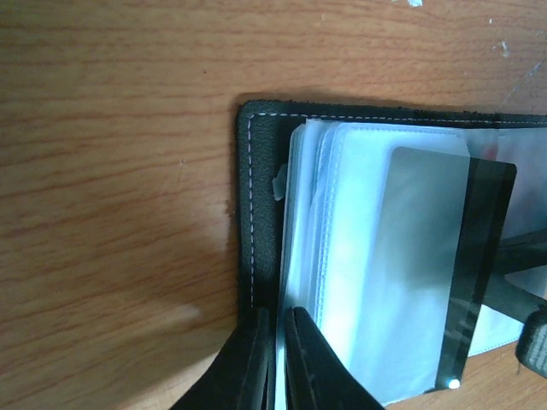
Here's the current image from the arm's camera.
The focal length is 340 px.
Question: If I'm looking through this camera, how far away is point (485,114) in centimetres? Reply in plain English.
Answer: From the viewpoint of this photo, point (485,114) is 12.5 centimetres away.

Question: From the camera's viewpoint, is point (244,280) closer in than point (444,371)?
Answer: yes

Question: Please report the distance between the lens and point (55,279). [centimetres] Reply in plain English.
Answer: The z-distance from the camera to point (55,279) is 7.3 centimetres.

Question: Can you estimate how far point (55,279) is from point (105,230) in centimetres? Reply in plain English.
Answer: Point (105,230) and point (55,279) sit about 1.5 centimetres from each other.

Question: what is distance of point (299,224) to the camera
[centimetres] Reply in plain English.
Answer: Relative to the camera, point (299,224) sits at a depth of 8.6 centimetres.

